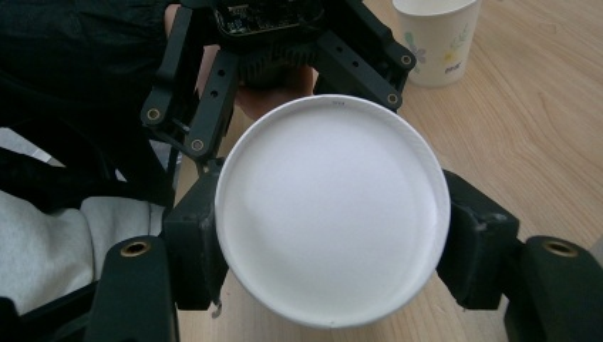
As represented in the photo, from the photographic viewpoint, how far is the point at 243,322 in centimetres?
21.9

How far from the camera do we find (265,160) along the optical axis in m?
0.08

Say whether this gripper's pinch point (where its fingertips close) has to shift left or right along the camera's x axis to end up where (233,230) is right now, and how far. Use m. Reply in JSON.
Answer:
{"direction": "left", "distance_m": 0.026}

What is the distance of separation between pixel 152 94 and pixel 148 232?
0.813 ft

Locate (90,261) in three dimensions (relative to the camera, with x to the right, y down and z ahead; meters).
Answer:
(-0.191, 0.082, 0.279)

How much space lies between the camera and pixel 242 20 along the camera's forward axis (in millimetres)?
135

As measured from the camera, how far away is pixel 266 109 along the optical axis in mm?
197

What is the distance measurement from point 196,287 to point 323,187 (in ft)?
0.13

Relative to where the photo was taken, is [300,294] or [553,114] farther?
[553,114]

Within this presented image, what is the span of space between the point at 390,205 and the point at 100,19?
0.862ft

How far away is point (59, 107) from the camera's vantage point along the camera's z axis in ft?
0.97

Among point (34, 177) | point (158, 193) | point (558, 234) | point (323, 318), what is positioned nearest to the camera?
point (323, 318)

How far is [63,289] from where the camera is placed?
0.26m

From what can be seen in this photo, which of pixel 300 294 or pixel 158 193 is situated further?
pixel 158 193

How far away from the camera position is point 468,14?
0.792 feet

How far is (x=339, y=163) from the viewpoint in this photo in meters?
0.08

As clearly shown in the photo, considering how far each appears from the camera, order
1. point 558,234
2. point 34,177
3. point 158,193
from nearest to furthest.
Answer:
point 558,234 < point 34,177 < point 158,193

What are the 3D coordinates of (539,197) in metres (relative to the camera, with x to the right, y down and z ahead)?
(0.163, 0.017, 0.208)

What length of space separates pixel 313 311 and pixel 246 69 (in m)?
0.11

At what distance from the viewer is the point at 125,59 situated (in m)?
0.25

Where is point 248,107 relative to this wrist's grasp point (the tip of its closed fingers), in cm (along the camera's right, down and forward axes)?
(-4.3, -5.0, 8.7)

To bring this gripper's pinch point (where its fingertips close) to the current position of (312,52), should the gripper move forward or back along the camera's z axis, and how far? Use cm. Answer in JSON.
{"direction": "forward", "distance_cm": 3.5}

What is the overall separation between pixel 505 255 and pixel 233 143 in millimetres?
305

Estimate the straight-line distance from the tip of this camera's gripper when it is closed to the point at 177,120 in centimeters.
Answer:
7.5

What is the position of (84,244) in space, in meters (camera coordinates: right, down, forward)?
(-0.204, 0.069, 0.290)

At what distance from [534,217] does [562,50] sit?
183 mm

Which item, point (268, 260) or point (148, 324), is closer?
point (148, 324)
